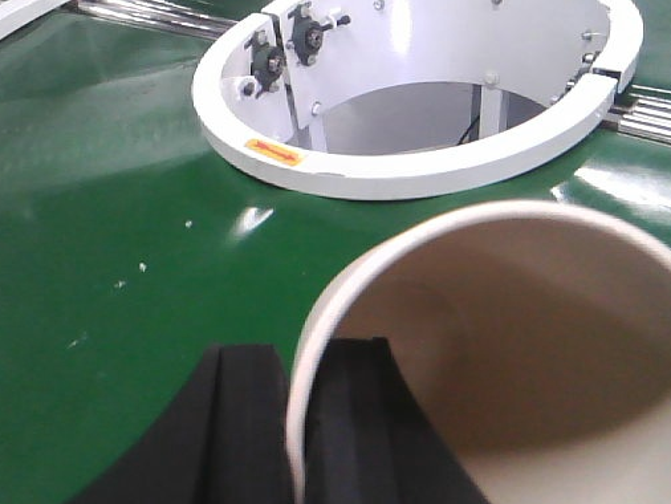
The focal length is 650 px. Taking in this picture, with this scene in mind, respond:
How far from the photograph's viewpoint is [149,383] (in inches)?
22.80

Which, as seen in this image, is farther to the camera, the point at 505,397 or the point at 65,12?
the point at 65,12

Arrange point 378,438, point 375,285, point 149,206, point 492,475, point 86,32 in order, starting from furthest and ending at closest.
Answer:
point 86,32 > point 149,206 > point 375,285 > point 492,475 > point 378,438

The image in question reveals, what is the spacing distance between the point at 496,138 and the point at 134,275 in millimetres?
412

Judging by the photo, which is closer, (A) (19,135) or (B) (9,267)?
(B) (9,267)

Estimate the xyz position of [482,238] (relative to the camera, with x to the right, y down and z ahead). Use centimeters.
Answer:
(3.1, -0.3, 14.3)

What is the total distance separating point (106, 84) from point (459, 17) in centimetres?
60.7

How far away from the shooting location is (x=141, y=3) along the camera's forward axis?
1.235m

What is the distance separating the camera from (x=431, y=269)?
0.607ft

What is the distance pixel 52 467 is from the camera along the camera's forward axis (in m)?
0.528

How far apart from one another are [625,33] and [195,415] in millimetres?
893

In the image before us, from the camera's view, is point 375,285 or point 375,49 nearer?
point 375,285

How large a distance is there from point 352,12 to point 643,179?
2.022 feet

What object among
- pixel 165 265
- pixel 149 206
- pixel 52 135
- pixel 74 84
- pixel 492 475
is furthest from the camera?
pixel 74 84

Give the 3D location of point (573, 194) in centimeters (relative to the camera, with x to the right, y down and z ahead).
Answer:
(24.6, -6.0, 69.7)

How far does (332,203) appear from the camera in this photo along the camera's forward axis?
72.9 centimetres

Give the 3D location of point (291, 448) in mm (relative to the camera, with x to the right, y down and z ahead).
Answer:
(-7, 29, 98)

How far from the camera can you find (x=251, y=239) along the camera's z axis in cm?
70.3

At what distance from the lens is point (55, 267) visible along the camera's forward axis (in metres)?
0.705

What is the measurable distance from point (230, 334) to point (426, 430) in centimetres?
52.5

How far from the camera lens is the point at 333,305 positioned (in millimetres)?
115

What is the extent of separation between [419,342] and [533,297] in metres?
0.048

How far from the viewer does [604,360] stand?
14.9 cm
